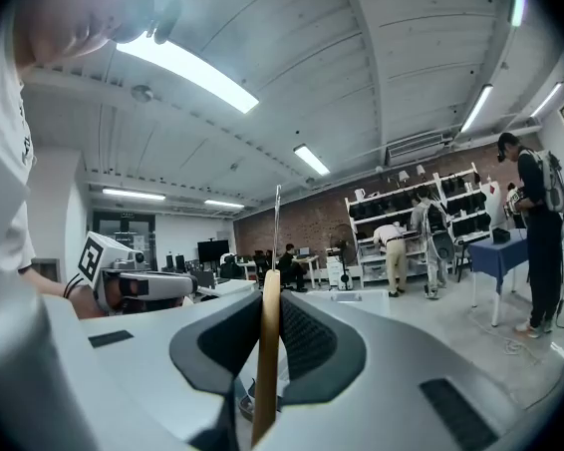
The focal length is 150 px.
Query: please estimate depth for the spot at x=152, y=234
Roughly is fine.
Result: 3.7 m
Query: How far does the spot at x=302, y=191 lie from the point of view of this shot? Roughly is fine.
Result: 4.5 m
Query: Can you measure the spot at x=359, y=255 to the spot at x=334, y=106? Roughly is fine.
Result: 2.9 m
